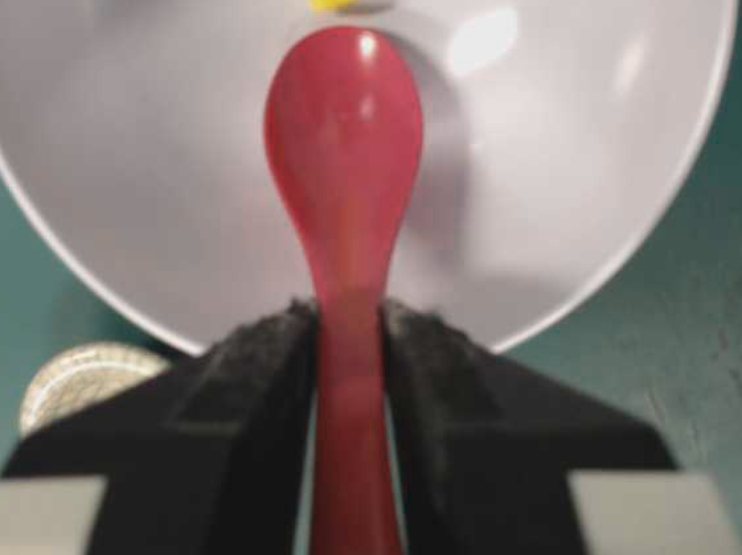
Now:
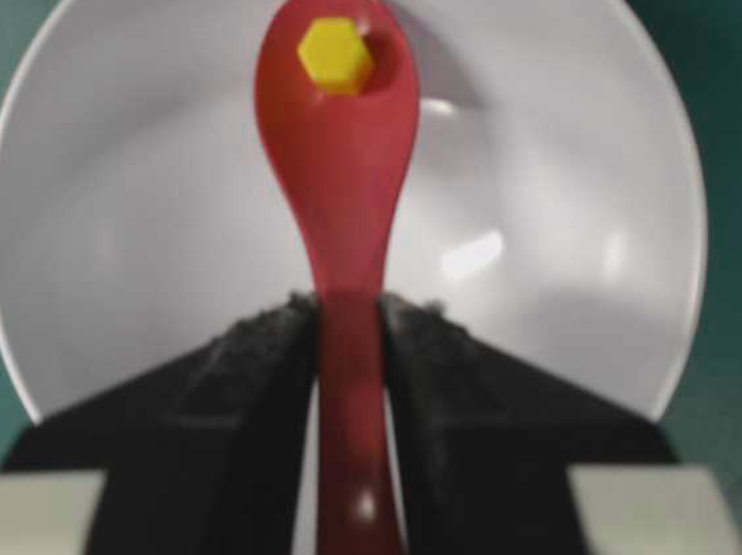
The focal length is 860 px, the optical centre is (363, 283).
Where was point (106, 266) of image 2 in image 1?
[79, 0]
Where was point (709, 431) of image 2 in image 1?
[734, 189]
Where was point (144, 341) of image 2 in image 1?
[127, 88]
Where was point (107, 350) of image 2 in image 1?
[87, 97]
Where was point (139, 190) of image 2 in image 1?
out of view
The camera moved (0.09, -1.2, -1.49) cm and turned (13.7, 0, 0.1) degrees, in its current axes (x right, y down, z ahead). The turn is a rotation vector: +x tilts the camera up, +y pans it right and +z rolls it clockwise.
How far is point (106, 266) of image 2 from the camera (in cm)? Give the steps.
Same point in image 1: (79, 0)
Lens distortion: small
Without the rotation = (79, 0) rotated by (-13.7, 0, -0.1) degrees = (92, 216)
Shift in y = 216 - 266 = -50 px
Pixels from centre = 216 - 283 = -67 px
Depth = (focal length * move down - pixels from centre * move ahead) / shift = (860 * (-1.2) - (-67) * (-1.49)) / (-50) = (-1032 - 99.83) / (-50) = -1131.83 / (-50) = 22.6 cm
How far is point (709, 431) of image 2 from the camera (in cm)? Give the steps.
Same point in image 1: (734, 189)
Lens distortion: small
Without the rotation = (734, 189) rotated by (-13.7, 0, -0.1) degrees = (735, 395)
Shift in y = 395 - 431 = -36 px
Pixels from centre = 395 - 283 = 112 px
Depth = (focal length * move down - pixels from centre * move ahead) / shift = (860 * (-1.2) - 112 * (-1.49)) / (-36) = (-1032 - (-166.88)) / (-36) = -865.12 / (-36) = 24.0 cm
